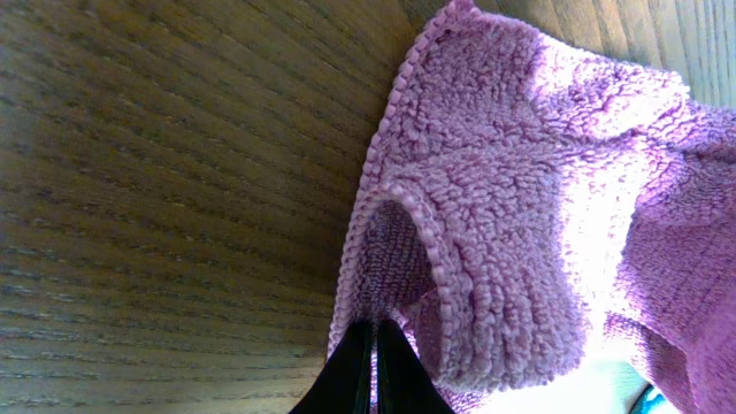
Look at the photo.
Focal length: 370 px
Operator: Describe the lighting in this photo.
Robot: The lighting is uneven, with bright, washed-out patches on the right and a darker area on the left.
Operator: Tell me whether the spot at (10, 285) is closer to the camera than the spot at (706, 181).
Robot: yes
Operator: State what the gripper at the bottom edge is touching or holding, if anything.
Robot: The black gripper tips are at the edge of the pink cloth, but it isn't clear whether they are gripping it.
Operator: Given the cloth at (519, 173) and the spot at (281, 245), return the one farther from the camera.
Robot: the cloth at (519, 173)
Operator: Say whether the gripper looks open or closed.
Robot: The gripper looks closed or nearly closed, with its two black tips close together.
